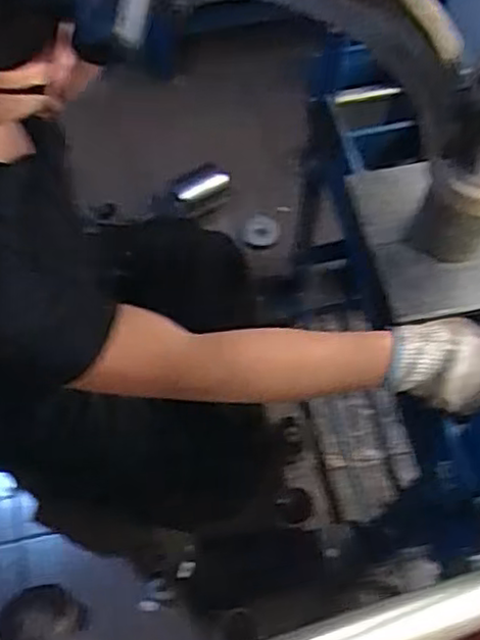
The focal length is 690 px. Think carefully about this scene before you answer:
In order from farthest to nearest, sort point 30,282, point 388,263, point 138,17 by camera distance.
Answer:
1. point 388,263
2. point 30,282
3. point 138,17

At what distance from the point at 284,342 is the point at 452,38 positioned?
11.87 inches

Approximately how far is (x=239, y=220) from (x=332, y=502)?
23.65 inches

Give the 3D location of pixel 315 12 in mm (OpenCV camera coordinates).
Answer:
(73, -294, 707)

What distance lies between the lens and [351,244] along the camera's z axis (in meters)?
1.29

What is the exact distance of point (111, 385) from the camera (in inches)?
26.70

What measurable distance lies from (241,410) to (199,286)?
227 mm

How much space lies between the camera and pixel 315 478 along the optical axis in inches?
46.87

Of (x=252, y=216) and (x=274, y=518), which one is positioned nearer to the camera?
(x=274, y=518)

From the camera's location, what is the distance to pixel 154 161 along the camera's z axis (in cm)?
137.7

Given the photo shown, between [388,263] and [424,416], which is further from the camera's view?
[424,416]

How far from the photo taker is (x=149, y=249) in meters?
1.18

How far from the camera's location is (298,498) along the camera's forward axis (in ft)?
3.86

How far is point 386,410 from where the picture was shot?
126.9cm

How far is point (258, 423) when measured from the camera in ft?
3.86

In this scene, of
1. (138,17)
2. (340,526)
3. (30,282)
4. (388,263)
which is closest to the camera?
(138,17)

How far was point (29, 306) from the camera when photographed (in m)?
0.66

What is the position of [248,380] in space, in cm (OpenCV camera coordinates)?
(0.9, 6.0, 67.5)

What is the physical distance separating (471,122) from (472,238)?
0.14 m

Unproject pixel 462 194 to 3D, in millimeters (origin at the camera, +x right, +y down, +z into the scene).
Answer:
(212, -117, 670)

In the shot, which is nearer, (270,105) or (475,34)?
(475,34)

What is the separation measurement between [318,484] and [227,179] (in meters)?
0.62

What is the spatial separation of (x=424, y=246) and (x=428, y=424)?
0.57m
